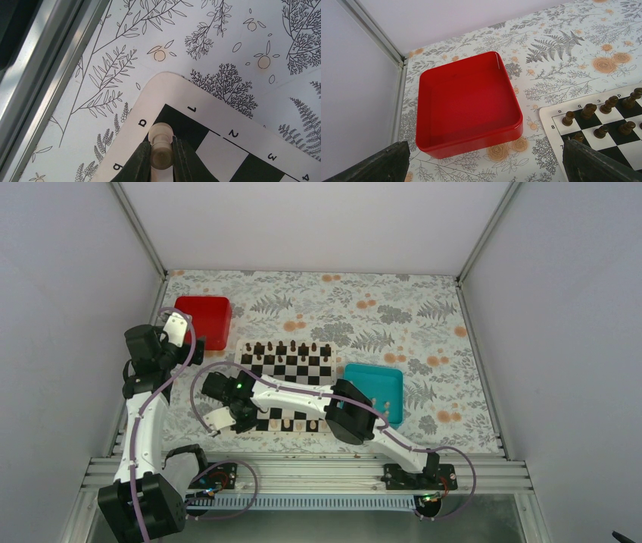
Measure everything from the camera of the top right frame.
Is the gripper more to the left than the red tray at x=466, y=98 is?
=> No.
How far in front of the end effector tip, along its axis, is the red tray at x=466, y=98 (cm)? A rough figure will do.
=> 25 cm.
